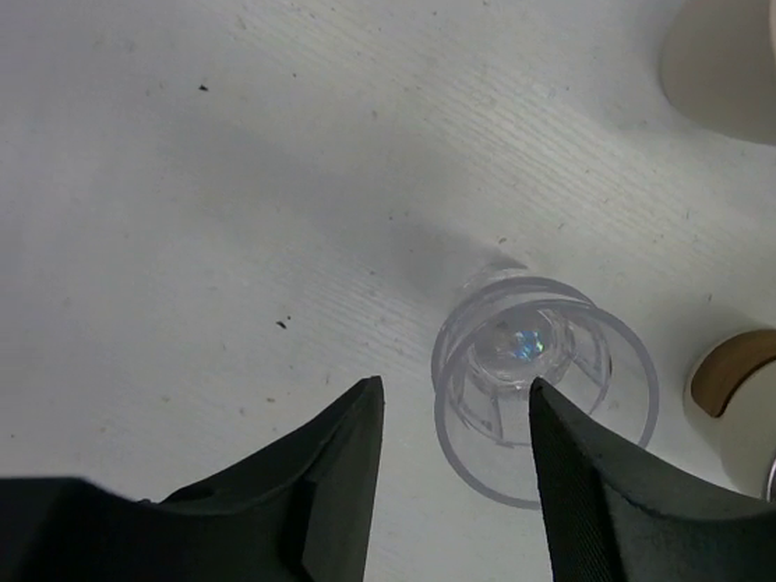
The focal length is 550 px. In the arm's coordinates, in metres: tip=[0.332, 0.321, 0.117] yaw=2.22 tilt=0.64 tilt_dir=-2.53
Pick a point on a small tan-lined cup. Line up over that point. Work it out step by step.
Small tan-lined cup: pixel (761, 383)
Where the gripper would land: (449, 290)
Gap right in the image ≈ 0.122 m
Gap up in the image ≈ -0.028 m
Image right, in the arm's axes = (cos(yaw), sin(yaw)) = (cos(2.22), sin(2.22)) = (-0.605, 0.797)
Image up, in the arm's axes = (-sin(yaw), cos(yaw)) = (-0.797, -0.605)
Move = gap right · image right + gap up · image up = 0.122 · (-0.605, 0.797) + (-0.028) · (-0.797, -0.605) = (-0.051, 0.114) m
New position = tip + move = (0.332, 0.321) + (-0.051, 0.114) = (0.281, 0.435) m
Distance to move = √((-0.051)² + 0.114²) = 0.125 m
Lined up to begin with (within 0.02 m)? 0.125 ≥ 0.02, so no
